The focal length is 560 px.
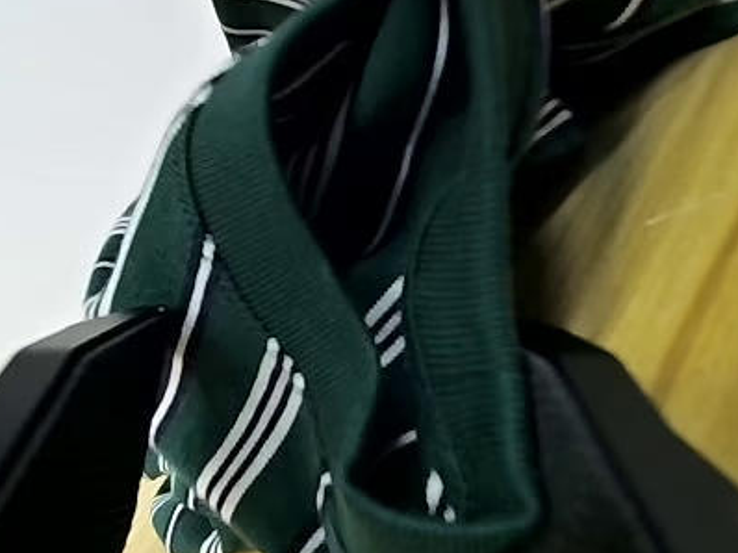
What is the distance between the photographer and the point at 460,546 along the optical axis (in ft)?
0.24

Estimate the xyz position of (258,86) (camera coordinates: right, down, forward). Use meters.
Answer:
(-0.017, -0.029, 0.085)

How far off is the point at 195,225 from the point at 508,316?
0.05 metres

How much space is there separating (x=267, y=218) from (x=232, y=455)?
4.7 centimetres

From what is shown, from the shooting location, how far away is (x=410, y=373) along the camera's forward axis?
0.09m

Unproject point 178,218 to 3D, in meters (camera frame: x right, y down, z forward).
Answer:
(-0.033, -0.010, 0.093)

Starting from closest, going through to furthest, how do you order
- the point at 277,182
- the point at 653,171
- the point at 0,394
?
1. the point at 0,394
2. the point at 277,182
3. the point at 653,171

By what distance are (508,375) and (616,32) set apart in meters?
0.09

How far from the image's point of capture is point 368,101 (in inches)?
3.65

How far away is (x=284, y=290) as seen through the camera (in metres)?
0.09

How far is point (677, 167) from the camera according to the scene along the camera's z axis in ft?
0.39

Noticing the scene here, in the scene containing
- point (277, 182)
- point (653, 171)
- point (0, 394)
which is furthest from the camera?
point (653, 171)

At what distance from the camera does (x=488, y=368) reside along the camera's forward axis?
0.247ft

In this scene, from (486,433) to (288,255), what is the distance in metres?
0.04

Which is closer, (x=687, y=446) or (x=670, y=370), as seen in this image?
(x=687, y=446)

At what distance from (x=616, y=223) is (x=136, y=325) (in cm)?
9.4

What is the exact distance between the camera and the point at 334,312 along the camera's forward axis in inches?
3.48

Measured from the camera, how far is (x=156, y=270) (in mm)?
98

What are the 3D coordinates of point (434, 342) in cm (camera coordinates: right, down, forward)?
(0.9, 0.9, 8.0)

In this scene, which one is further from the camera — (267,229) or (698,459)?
(267,229)

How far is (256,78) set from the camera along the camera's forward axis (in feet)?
0.28

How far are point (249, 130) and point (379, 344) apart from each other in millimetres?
39

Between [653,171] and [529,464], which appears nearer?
[529,464]
